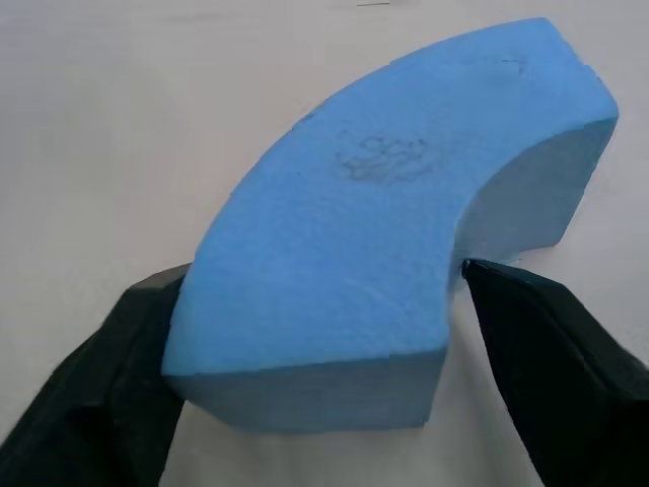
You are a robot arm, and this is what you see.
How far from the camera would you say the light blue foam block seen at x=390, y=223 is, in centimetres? 7.7
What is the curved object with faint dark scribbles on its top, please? An arch-shaped block
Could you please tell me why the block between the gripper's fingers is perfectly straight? The block isn't straight; it is curved like an arch.
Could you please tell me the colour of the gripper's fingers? Black
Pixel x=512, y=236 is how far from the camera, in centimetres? 11.1
